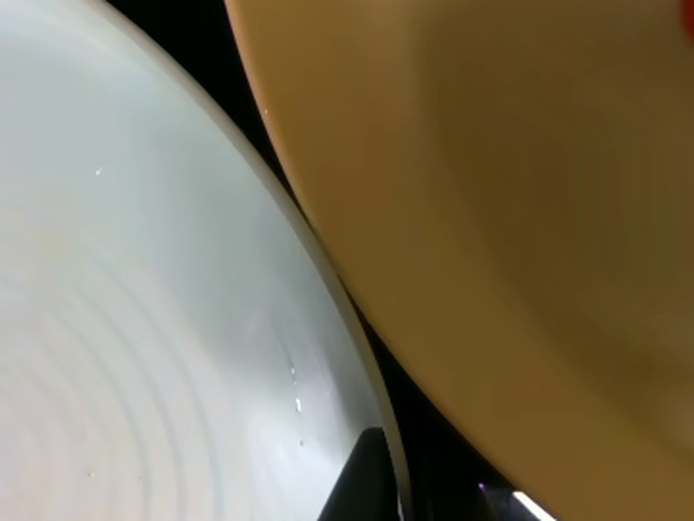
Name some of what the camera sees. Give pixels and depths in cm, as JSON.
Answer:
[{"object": "yellow plate", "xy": [644, 193], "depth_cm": 8.2}]

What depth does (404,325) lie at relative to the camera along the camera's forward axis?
3.55 inches

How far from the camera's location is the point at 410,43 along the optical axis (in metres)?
0.089

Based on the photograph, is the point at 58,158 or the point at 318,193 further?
the point at 58,158

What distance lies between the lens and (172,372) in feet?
0.397

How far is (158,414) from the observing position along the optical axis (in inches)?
4.89

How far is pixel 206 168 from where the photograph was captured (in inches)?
4.26

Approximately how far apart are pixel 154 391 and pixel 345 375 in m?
0.041

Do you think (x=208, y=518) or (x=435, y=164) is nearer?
(x=435, y=164)

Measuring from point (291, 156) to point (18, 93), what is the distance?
0.060m

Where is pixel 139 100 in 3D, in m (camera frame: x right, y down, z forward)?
(-0.036, -0.028, 0.109)

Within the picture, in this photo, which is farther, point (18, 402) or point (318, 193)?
point (18, 402)

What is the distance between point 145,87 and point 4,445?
0.279ft

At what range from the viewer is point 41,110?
116mm

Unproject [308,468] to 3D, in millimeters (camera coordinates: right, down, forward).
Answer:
(-7, 38, 114)

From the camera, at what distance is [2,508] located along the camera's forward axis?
0.143 m

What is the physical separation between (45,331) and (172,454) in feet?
0.116

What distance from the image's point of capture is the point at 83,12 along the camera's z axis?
10.8 cm
